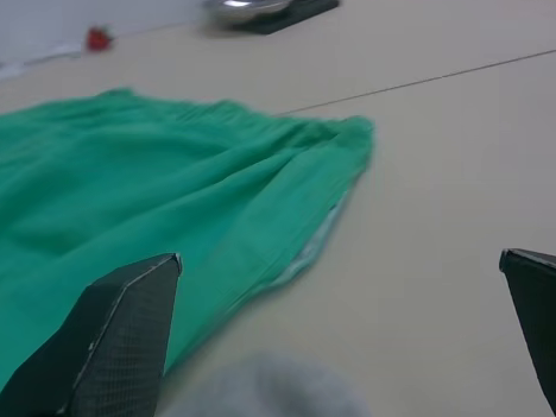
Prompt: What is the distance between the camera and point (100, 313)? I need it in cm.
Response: 6.8

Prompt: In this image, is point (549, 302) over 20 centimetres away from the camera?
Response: No

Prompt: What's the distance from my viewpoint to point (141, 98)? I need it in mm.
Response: 436

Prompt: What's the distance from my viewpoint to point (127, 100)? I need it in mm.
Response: 428

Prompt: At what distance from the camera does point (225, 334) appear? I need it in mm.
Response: 211

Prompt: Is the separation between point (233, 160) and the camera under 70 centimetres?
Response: Yes

